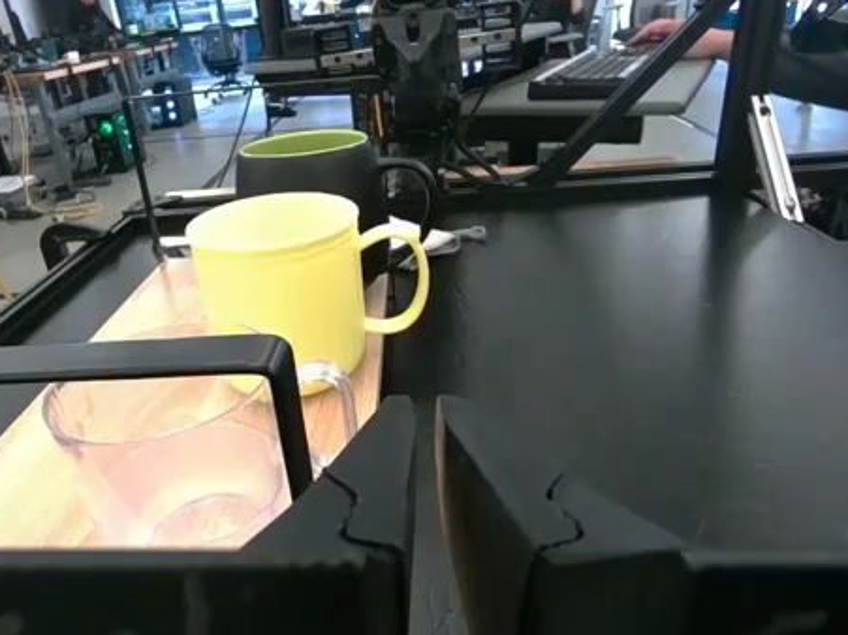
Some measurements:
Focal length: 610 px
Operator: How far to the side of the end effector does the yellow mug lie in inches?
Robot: 2.1 left
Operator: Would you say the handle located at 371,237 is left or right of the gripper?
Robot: left
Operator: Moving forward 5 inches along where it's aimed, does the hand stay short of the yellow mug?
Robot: Yes
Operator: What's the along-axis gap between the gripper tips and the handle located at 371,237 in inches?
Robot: 8.5
